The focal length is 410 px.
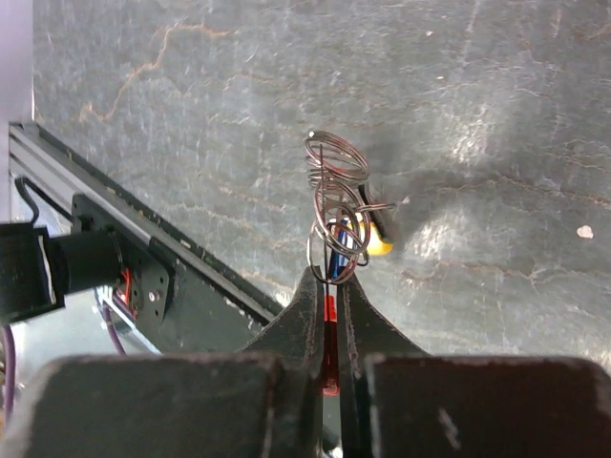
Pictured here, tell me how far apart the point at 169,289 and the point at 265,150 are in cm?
18.7

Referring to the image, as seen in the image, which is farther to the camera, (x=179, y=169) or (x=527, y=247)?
(x=179, y=169)

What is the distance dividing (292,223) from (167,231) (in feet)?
0.561

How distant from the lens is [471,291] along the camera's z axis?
23.5 centimetres

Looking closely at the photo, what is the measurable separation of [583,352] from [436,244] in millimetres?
95

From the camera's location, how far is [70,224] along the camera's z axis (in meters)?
0.523

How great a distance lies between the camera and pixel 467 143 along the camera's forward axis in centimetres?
22.3

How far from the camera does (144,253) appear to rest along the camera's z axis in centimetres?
43.0

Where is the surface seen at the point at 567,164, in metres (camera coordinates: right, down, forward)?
(0.130, -0.032, 0.194)

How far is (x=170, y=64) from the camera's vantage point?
0.376 meters

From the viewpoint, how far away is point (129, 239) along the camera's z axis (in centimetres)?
44.4

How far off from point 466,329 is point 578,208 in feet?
0.306

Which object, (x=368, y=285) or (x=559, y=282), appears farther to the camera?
(x=368, y=285)

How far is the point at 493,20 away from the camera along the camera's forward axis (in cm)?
20.6

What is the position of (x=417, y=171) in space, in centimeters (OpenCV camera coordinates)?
(6.8, -3.5, 24.4)

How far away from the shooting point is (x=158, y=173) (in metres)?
0.414

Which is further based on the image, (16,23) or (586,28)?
(16,23)
